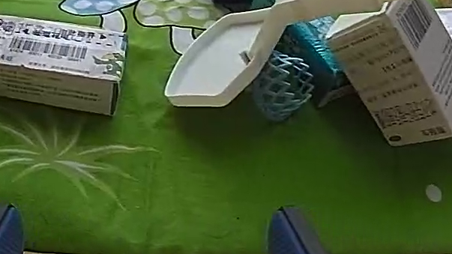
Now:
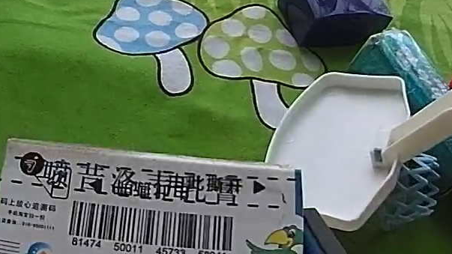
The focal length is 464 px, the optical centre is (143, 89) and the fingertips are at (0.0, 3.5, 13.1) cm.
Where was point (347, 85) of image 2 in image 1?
[240, 21]
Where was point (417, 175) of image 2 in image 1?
[281, 69]
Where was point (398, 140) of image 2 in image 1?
[256, 41]
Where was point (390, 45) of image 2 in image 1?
out of view
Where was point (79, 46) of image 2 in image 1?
[47, 13]
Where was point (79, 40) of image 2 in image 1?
[48, 9]
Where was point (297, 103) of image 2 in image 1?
[201, 36]
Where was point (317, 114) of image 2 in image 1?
[216, 43]
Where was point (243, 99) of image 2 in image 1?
[163, 38]
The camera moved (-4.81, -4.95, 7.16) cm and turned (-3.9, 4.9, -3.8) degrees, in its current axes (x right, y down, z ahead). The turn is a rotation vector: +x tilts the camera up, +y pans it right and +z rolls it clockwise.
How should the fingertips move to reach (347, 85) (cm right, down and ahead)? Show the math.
In image 1: (240, 21)
Lens distortion: too large to triangulate
Depth ≈ 17.3 cm
Right of the camera ≈ 8.2 cm
Down from the camera ≈ -0.2 cm
From the fingertips = (right, down, depth) - fingertips = (8.2, -0.2, 17.3) - (0.0, 3.5, 13.1) = (8.2, -3.7, 4.2) cm
Between the fingers? no
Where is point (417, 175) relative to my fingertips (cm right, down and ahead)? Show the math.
In image 1: (281, 69)
Lens distortion: too large to triangulate
Depth ≈ 13.6 cm
Right of the camera ≈ 9.4 cm
Down from the camera ≈ 2.9 cm
From the fingertips = (right, down, depth) - fingertips = (9.4, 2.9, 13.6) - (0.0, 3.5, 13.1) = (9.4, -0.6, 0.5) cm
Between the fingers? no
